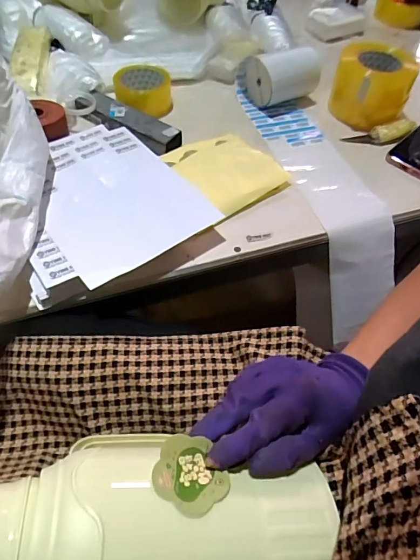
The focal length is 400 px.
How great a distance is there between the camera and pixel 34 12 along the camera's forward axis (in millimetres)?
801

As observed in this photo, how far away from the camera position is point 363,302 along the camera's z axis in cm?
60.5

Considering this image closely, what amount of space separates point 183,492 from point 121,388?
6.93 inches

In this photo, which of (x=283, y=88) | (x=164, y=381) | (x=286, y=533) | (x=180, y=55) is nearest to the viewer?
(x=286, y=533)

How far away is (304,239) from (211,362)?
0.752 feet

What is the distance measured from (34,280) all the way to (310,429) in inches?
13.64

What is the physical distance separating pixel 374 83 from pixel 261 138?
0.222 metres

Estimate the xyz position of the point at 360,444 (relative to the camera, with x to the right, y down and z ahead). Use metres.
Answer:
(0.105, 0.115, 0.277)

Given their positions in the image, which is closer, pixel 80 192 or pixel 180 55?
pixel 80 192

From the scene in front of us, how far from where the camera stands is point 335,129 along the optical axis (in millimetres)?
712

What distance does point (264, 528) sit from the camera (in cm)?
26.9

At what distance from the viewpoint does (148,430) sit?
1.431 feet

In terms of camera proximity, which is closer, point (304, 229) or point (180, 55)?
point (304, 229)

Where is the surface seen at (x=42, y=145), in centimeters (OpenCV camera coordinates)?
(-23.0, -18.4, 54.2)

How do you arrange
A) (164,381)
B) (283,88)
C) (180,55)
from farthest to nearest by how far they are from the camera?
(180,55) → (283,88) → (164,381)

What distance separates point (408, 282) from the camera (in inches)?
17.92

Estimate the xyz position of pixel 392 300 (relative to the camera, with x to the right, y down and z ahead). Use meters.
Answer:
(0.205, 0.023, 0.443)

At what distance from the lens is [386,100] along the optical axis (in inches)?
27.73

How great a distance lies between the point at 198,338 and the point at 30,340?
187mm

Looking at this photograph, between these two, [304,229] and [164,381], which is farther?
[304,229]

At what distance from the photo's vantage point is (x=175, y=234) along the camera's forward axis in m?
0.611

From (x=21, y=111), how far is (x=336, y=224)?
1.518 feet

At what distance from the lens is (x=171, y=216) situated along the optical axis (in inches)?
23.57
